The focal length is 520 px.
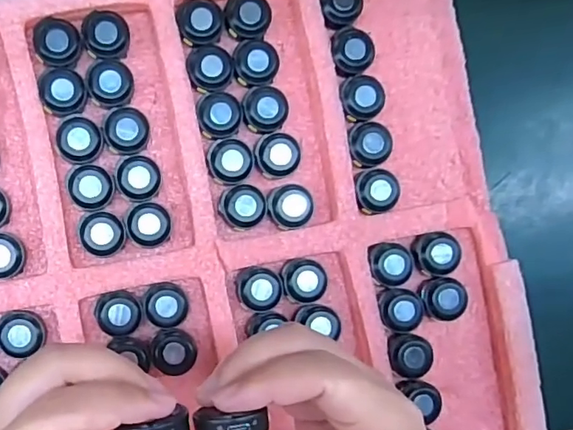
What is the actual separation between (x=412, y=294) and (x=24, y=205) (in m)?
0.263

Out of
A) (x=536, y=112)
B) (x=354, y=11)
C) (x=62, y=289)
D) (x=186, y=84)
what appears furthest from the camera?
(x=536, y=112)

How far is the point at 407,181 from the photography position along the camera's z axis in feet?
1.275

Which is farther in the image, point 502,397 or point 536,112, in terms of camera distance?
point 536,112

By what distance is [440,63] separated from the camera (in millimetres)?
403

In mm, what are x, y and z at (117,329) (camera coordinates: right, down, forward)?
(-107, 73, 311)

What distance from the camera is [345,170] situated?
36.6cm

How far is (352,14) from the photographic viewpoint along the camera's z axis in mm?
375

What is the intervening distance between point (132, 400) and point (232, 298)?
16.6cm

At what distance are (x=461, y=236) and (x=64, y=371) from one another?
0.298 meters

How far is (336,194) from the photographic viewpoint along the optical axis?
1.192 feet

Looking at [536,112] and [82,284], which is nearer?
[82,284]

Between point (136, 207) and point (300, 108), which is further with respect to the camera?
point (300, 108)

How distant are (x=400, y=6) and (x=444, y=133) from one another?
0.303ft

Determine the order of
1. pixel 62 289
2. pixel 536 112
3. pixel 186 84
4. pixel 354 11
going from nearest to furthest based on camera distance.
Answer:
1. pixel 62 289
2. pixel 186 84
3. pixel 354 11
4. pixel 536 112

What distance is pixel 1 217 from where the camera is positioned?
0.980ft

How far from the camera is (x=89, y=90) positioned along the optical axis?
12.65 inches

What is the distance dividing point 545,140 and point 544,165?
19 millimetres

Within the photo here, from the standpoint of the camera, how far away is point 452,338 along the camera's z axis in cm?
38.6

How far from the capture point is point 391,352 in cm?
36.3

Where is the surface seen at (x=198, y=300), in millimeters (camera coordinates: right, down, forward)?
(-60, 57, 338)

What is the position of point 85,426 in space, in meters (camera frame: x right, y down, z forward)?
(-0.069, 0.073, 0.164)

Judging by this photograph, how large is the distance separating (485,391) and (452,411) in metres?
0.027
